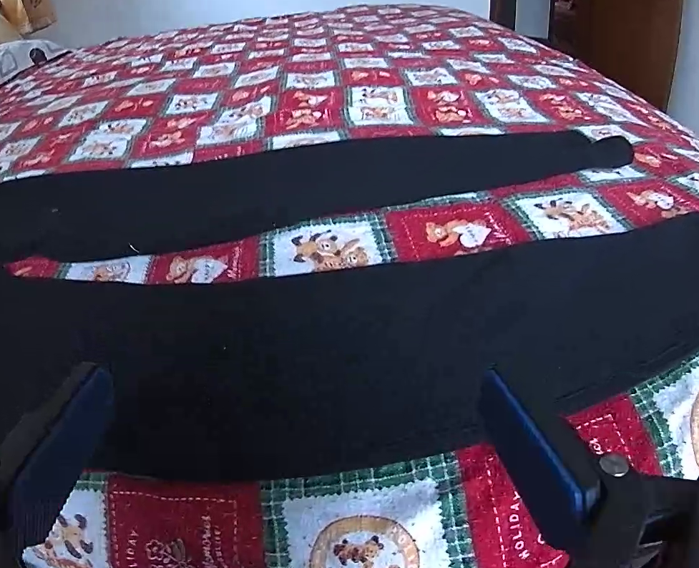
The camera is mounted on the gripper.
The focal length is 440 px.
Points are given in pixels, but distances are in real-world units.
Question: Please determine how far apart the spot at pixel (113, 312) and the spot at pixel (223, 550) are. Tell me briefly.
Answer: 6.9 inches

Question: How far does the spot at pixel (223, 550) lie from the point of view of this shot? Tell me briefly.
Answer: Around 7.1 inches.

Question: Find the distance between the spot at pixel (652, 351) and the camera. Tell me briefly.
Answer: Maybe 8.0 inches.

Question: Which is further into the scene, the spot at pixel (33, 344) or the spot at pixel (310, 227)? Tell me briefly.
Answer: The farther one is the spot at pixel (310, 227).

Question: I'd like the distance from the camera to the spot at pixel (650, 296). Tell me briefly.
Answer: It's roughly 9.0 inches from the lens.

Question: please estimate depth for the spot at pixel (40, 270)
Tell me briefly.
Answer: The spot at pixel (40, 270) sits about 11.9 inches away.

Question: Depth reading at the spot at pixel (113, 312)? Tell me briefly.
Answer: 10.6 inches, roughly.

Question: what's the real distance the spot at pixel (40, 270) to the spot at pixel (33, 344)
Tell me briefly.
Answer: About 3.7 inches.

